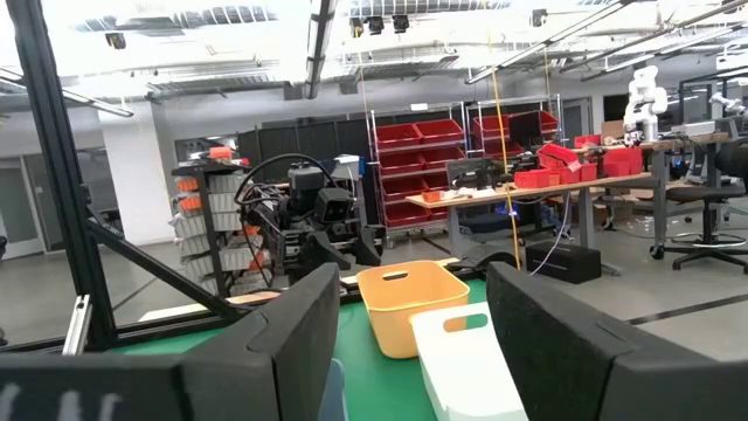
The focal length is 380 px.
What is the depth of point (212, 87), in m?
4.81
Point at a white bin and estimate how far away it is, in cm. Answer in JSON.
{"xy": [471, 387], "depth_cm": 39.5}
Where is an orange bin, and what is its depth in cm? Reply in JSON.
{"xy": [409, 288], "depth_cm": 65.3}
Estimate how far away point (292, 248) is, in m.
0.56
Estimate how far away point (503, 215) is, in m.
3.36
